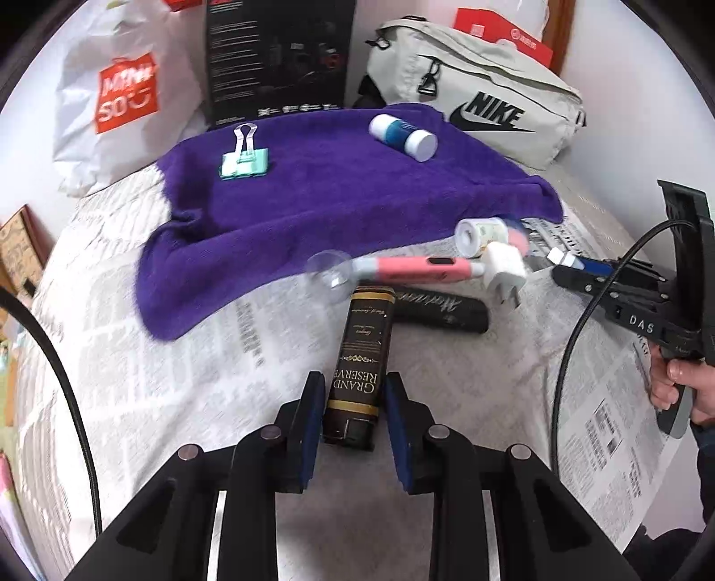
Operator: What's the range from the camera to the green binder clip at (245, 162)? In centimetres, please.
Robot: 21.5
Operator: The dark brown tube at (359, 357) and the blue-and-white bottle at (402, 136): which of them is farther from the lens?
Robot: blue-and-white bottle
Operator: How far away from the viewer does the spot at pixel (372, 475) sit? In centimetres, please.
Robot: 10.2
Operator: Give the depth of the spot at pixel (213, 111) relative to the camera. In centimetres, please.
Robot: 27.9
Operator: Depth check: is the spot at pixel (263, 137) in front of the spot at pixel (425, 528) from the camera's point of view? True or false?
Robot: false
